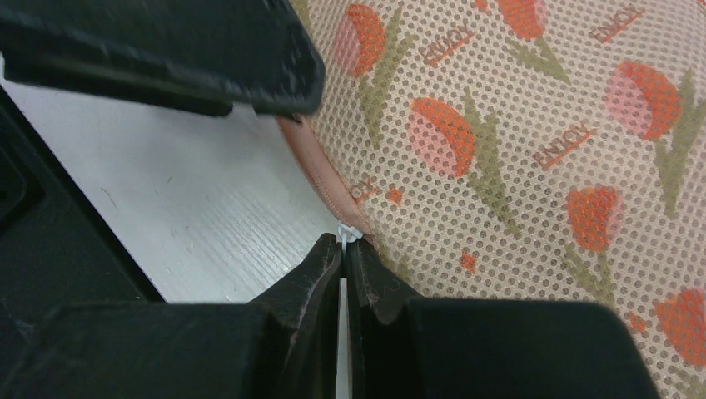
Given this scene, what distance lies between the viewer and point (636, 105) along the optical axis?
121 millimetres

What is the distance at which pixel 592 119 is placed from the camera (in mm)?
122

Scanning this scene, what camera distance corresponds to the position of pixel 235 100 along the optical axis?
7.0cm

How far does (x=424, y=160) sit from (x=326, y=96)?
0.140ft

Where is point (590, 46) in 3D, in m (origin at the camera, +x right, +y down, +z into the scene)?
(0.088, -0.056, 0.130)

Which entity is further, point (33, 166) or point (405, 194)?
point (33, 166)

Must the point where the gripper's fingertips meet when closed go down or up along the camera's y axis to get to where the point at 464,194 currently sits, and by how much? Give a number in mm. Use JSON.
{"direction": "up", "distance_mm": 20}

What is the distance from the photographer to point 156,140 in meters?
0.202

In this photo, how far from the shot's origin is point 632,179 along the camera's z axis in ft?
0.379

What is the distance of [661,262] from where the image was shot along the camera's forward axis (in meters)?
0.112

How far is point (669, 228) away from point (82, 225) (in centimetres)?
26.5

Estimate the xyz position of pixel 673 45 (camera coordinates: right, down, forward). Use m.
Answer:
(0.114, -0.055, 0.127)

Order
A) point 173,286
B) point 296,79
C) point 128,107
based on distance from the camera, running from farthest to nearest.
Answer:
point 128,107 → point 173,286 → point 296,79

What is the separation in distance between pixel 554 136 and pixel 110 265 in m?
0.218

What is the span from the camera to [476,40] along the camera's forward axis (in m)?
0.130

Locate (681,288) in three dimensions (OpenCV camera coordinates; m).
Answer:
(0.103, 0.028, 0.111)

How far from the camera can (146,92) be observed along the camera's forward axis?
0.469 feet

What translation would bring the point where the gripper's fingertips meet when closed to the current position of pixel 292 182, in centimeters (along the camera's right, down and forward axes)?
(-2.7, -2.7, 3.9)

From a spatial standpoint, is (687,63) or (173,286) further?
(173,286)

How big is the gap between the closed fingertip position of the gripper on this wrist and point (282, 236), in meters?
0.047

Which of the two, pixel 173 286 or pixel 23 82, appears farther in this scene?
pixel 173 286

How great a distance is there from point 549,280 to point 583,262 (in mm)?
12

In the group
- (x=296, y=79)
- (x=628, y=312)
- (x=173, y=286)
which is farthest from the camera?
(x=173, y=286)

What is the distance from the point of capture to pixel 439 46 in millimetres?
129

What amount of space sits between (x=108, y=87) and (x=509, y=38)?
152mm

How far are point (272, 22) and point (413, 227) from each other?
75 millimetres

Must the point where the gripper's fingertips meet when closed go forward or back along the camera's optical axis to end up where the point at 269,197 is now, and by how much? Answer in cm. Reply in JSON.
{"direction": "forward", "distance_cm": 3.9}
